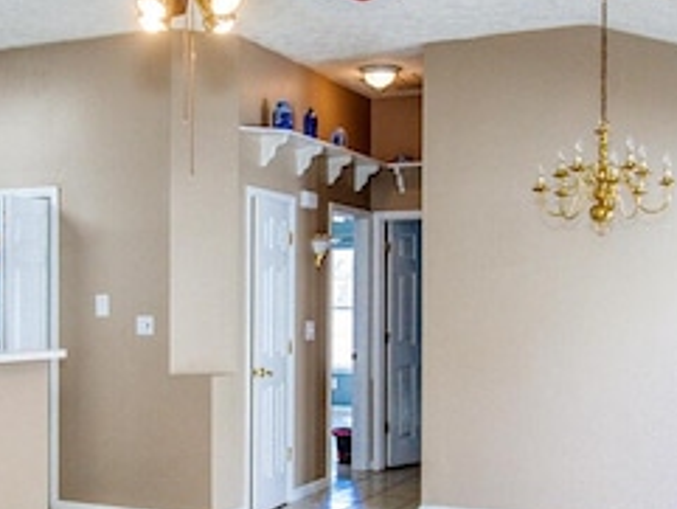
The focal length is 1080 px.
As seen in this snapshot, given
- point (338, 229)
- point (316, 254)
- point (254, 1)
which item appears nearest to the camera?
point (254, 1)

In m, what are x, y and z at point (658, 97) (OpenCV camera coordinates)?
(1.77, -0.87, 6.30)

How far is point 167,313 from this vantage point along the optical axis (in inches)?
244

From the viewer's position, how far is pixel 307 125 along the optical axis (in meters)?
7.08

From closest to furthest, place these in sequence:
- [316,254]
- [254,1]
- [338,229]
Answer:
[254,1], [316,254], [338,229]

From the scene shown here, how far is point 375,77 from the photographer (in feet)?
23.7

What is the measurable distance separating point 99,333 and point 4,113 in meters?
1.53

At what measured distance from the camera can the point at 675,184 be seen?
6.23m

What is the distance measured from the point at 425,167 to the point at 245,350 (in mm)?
1568

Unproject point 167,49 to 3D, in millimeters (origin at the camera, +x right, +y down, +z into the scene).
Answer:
(-988, -1170, 6223)

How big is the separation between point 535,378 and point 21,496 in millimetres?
3006

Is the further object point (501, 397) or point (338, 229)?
point (338, 229)

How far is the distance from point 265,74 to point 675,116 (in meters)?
2.42

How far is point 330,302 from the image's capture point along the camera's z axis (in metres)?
7.78

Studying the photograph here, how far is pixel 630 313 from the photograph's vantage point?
627 cm

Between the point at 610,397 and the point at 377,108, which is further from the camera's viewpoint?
the point at 377,108

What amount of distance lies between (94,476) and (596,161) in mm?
3468

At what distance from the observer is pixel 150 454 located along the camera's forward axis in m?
6.26

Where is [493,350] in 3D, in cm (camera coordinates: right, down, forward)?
(91, 57, 653)

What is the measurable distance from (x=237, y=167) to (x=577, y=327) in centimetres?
219

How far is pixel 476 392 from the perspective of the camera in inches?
258

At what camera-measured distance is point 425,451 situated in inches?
262
